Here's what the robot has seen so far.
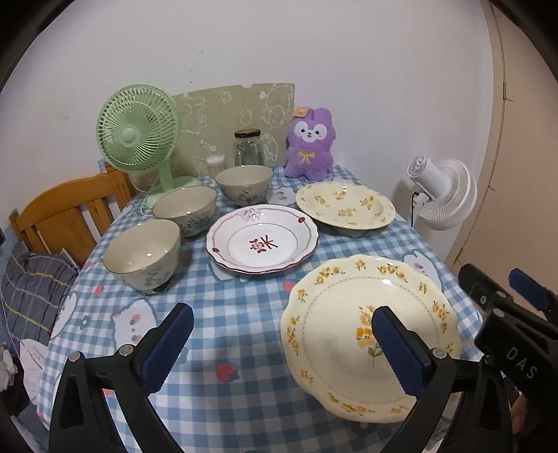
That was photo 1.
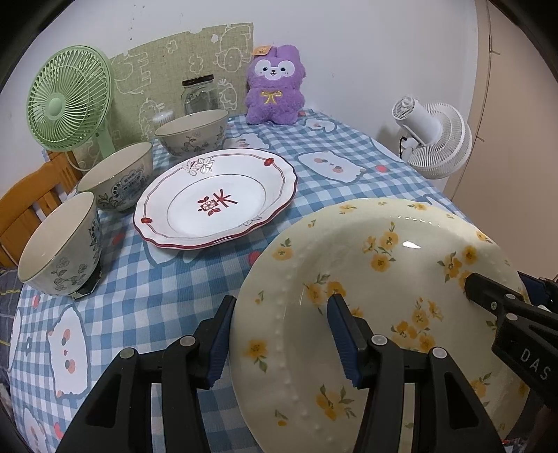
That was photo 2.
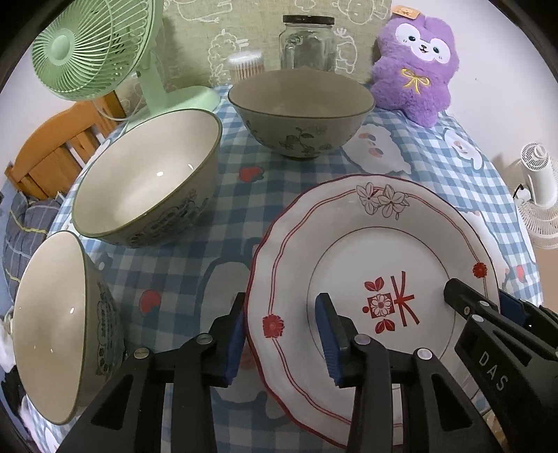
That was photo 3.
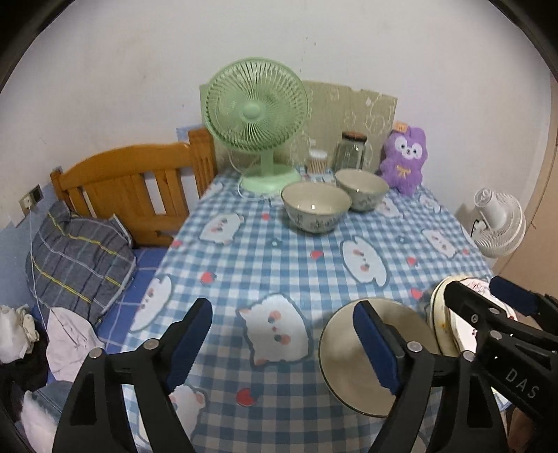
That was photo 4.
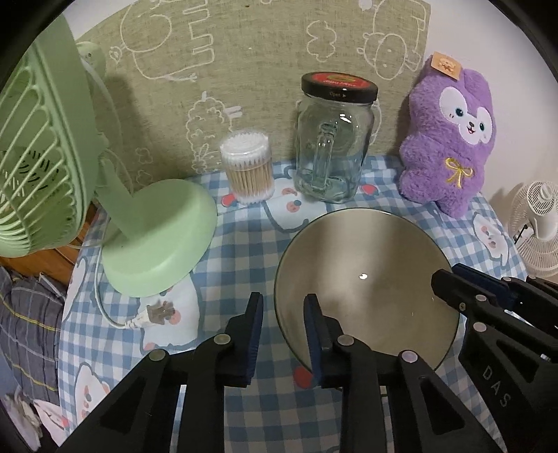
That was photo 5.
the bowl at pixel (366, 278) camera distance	156 mm
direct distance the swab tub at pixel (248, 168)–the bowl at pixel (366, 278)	153 mm
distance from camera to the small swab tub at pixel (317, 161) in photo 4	562 mm
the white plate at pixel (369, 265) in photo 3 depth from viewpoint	135 mm
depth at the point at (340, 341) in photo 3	74 mm
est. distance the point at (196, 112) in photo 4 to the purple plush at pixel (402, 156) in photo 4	622 mm
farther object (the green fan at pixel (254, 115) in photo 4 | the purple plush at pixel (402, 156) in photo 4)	the purple plush
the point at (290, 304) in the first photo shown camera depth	225 mm
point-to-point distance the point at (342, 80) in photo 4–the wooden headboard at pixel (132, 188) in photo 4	811 mm
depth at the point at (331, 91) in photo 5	137 mm
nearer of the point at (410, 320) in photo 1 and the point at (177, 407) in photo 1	the point at (177, 407) in photo 1
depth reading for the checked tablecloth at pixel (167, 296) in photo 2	157 mm
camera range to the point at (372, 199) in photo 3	138 mm
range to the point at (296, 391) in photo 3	85 mm
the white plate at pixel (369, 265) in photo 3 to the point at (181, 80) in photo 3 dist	450 mm
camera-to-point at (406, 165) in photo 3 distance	192 mm
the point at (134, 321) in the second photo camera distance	139 mm
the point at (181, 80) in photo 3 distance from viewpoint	295 mm
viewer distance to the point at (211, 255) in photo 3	151 mm
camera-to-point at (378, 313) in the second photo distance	130 mm
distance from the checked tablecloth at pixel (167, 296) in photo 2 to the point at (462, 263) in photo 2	240 mm
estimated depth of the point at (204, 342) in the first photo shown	219 mm
